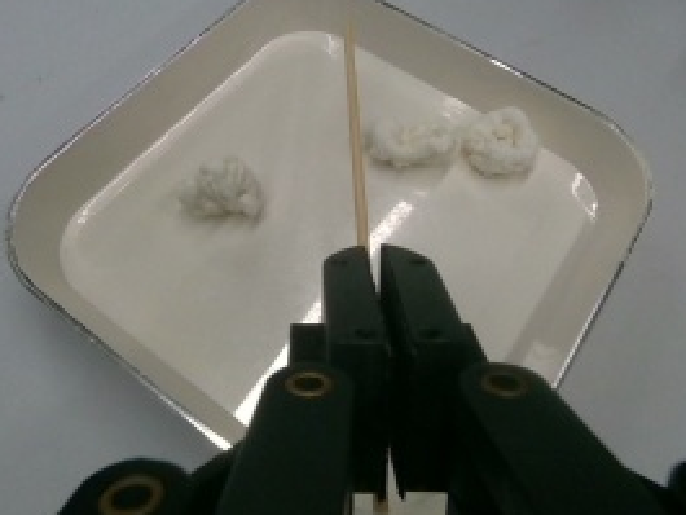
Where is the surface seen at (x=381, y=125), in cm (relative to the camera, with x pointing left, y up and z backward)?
(-1.2, 4.3, -18.2)

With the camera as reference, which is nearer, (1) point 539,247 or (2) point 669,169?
(1) point 539,247

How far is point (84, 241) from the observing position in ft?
0.544

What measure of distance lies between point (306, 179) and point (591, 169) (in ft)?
0.310

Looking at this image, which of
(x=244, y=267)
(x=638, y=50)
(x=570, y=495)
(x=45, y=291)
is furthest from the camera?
(x=638, y=50)

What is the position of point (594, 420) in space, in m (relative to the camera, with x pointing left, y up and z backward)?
(-0.069, -0.045, -0.157)

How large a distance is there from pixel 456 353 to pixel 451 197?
0.114 metres

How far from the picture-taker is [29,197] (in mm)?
153

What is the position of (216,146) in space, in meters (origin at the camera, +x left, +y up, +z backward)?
(0.042, 0.037, -0.186)

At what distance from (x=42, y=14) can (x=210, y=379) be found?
16.3cm

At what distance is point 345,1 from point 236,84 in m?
0.051

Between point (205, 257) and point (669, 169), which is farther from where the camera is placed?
point (669, 169)

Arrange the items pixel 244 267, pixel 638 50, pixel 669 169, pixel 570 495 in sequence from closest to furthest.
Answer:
1. pixel 570 495
2. pixel 244 267
3. pixel 669 169
4. pixel 638 50

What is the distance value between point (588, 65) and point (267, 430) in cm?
21.3

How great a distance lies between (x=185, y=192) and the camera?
16.3cm

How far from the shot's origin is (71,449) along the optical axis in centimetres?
14.0

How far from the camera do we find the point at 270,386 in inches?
2.76

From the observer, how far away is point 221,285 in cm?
16.3

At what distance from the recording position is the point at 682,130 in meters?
0.211

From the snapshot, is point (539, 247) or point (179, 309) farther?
point (539, 247)

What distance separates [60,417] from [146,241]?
5.5 centimetres

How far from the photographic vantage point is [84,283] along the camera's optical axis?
160 millimetres

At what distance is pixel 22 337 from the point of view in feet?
0.501
